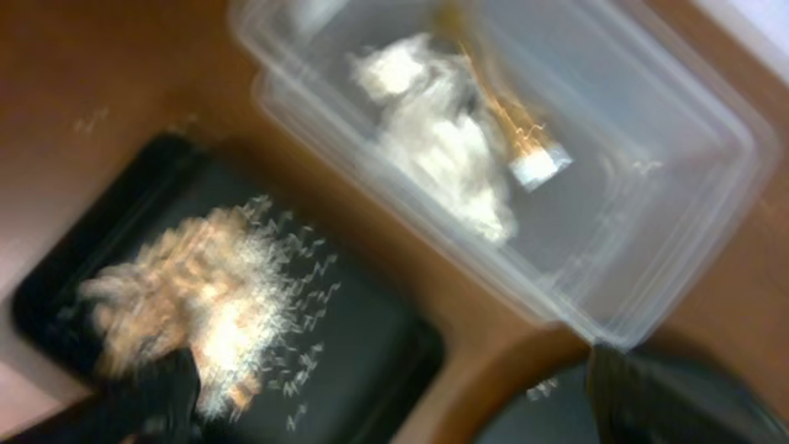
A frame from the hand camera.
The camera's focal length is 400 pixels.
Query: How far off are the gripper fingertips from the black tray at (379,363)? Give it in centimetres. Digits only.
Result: 24.5
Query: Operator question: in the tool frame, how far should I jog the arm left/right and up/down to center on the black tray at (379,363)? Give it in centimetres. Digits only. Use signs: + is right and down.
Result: (-1.4, 17.4)
